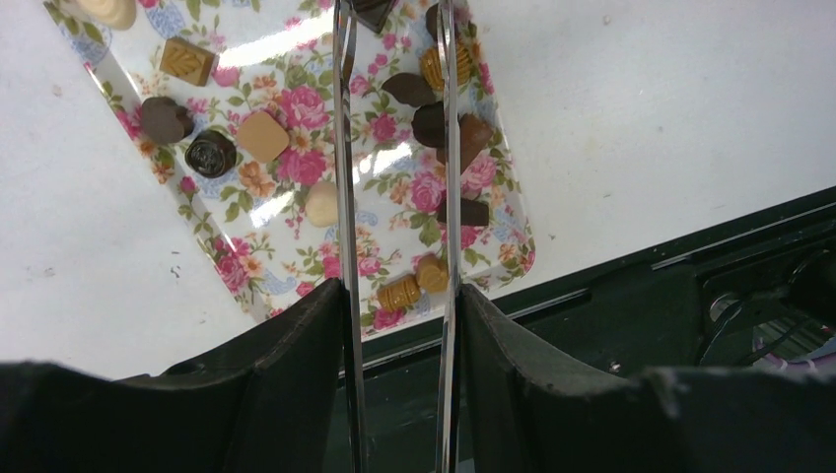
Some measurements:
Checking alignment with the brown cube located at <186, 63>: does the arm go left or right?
left
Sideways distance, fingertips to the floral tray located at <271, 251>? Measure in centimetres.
9.9 cm left
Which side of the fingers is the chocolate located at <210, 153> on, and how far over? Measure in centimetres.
12.2 cm left
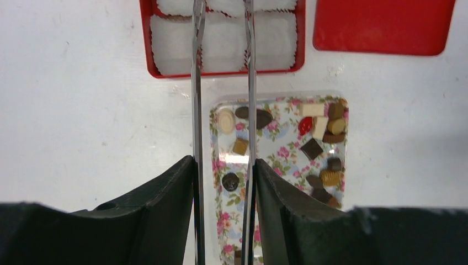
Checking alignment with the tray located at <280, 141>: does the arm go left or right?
right
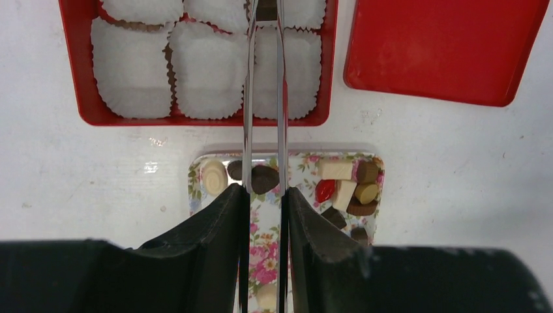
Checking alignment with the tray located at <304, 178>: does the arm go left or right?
right
